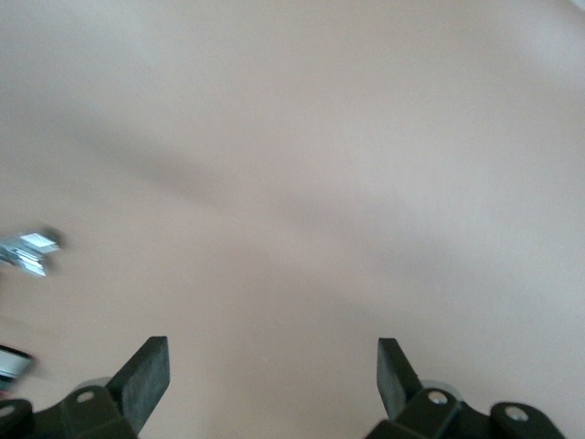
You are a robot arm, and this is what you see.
distance from camera to pixel (400, 260)? 385 mm
What is the Euclidean distance between pixel (274, 157) and pixel (48, 358)? 318 mm
Checking: how far is pixel (200, 214) from my camera right now? 349 mm
Please tell me the depth of pixel (274, 157) as seen from the camera. 342 mm
how far is it pixel (400, 260) to pixel (178, 294) 239 mm
depth from camera for pixel (168, 165) 333 mm
